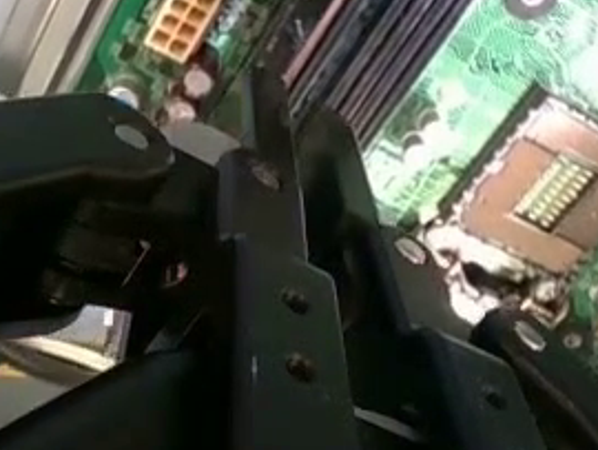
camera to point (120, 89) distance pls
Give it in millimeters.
197 millimeters or so.
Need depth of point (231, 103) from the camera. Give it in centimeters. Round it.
It's 19 centimeters away.
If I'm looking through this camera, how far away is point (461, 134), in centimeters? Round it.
It's roughly 22 centimeters from the lens.
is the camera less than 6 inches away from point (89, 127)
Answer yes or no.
yes
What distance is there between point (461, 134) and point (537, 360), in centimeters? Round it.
It comes to 11 centimeters.
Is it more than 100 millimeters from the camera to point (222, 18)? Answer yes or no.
yes
